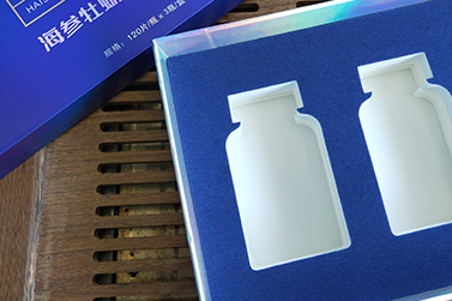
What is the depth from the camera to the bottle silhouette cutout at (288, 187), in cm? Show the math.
Edges: (258, 88), (301, 259)
True span across the view ≈ 11.1 cm
Apparent span = √((301 - 258)² + (259 - 88)²) = 176 px
Focal length ≈ 470 px
Depth = focal length × true span / apparent span = 470 × 11.1 / 176 = 29.6 cm
